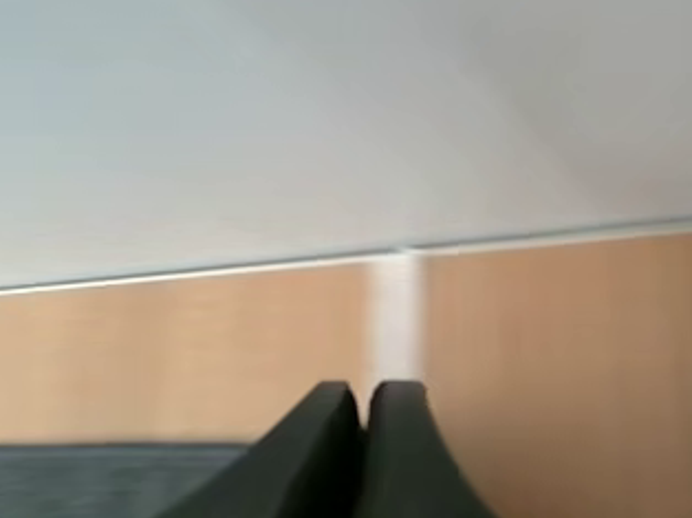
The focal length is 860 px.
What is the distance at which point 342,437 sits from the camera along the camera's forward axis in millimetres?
105

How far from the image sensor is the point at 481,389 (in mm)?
206

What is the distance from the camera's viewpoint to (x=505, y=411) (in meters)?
0.20

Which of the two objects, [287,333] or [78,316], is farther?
[78,316]

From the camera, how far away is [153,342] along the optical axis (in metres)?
0.25

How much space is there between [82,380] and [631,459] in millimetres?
149

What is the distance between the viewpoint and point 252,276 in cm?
23.9

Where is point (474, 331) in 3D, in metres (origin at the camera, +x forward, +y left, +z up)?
(0.211, -0.032, -0.018)

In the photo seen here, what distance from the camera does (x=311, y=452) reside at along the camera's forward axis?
9.3 cm

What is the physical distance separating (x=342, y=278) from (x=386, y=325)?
0.059 feet

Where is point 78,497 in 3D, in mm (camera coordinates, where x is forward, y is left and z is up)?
(237, 68, -61)

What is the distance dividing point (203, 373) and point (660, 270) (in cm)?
12.1

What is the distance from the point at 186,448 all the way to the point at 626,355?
11.4 cm

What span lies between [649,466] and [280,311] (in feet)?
0.33

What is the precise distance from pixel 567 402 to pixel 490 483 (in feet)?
0.08

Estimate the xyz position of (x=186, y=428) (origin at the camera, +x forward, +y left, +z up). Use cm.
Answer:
(23.3, 4.0, -4.3)

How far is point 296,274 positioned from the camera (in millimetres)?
234

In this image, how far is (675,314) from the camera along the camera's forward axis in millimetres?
192

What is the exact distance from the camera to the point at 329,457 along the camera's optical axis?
0.10 metres
